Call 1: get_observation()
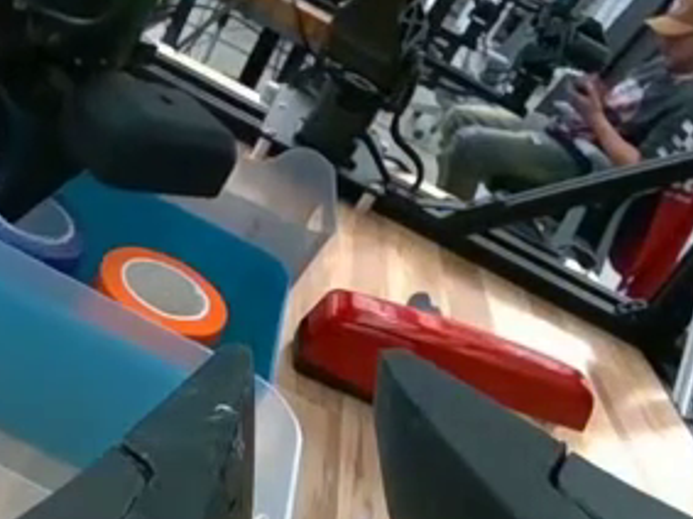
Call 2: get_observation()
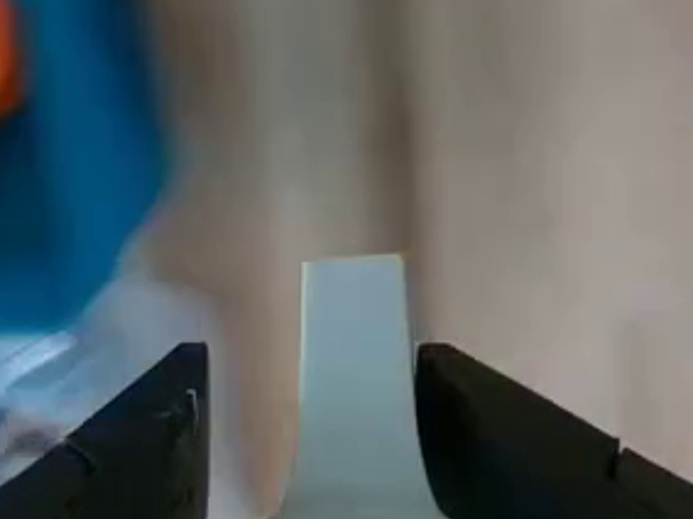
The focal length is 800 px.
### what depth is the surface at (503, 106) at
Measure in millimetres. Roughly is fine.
208 millimeters

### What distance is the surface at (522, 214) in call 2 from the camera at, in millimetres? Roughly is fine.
218 millimeters

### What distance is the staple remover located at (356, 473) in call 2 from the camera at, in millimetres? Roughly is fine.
82 millimeters

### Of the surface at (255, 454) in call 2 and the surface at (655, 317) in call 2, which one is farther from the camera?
the surface at (255, 454) in call 2

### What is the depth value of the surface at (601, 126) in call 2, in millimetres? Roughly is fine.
206 millimeters

